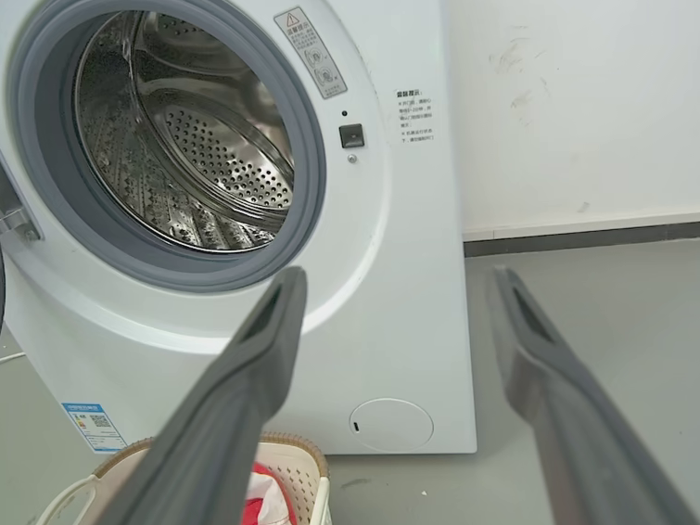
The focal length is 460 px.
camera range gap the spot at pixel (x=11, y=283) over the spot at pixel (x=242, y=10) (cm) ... 19.2
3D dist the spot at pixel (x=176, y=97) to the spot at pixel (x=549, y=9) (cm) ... 74.1
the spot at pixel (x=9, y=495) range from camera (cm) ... 77.8
